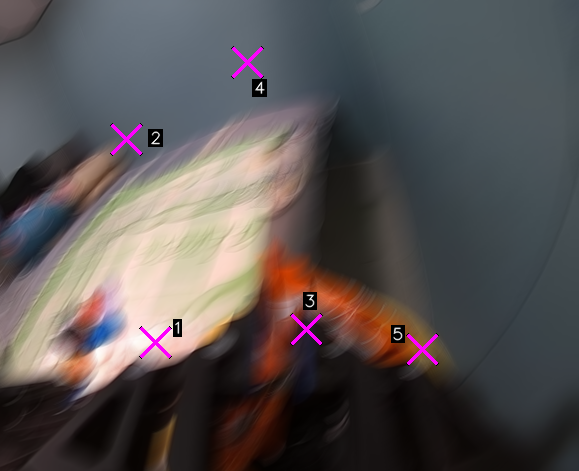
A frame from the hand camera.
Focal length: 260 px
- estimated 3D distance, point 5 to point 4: 164.6 cm
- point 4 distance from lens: 130.0 cm
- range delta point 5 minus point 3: 8.3 cm
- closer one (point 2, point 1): Point 1
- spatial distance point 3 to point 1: 13.8 cm
